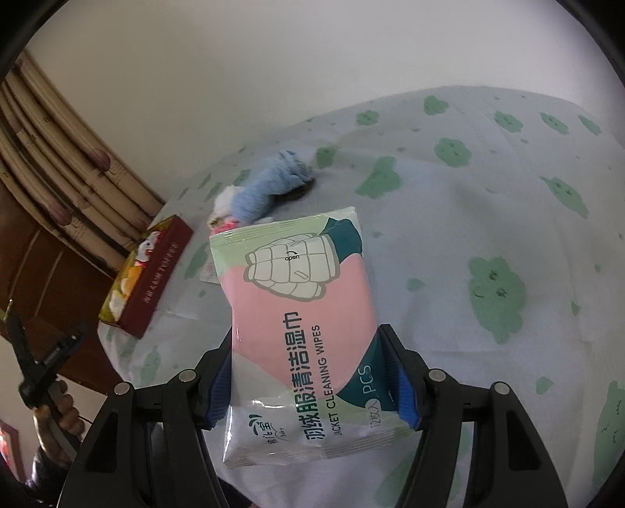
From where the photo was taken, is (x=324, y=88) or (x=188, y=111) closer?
(x=324, y=88)

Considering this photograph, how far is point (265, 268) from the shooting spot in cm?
11.8

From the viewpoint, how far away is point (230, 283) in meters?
0.115

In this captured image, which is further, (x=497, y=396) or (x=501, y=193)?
(x=501, y=193)

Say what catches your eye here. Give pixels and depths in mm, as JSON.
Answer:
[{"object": "tin", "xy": [156, 274], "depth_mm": 344}]

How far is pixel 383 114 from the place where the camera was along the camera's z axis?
13.51 inches

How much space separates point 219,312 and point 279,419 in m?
0.190

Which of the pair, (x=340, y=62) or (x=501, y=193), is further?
(x=340, y=62)

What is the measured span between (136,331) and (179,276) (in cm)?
11.7

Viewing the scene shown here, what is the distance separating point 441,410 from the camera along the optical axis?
55 millimetres

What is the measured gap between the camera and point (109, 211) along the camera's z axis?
29.12 inches

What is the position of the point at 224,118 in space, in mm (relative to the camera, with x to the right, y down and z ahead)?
(-228, -383, 514)

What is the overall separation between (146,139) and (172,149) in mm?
130

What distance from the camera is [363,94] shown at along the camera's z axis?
0.390m

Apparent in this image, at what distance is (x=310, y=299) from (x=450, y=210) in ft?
0.522

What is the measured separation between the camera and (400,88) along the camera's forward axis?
13.81 inches

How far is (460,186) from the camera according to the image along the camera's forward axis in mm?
192

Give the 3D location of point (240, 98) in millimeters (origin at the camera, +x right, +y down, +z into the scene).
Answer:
(-167, -397, 454)
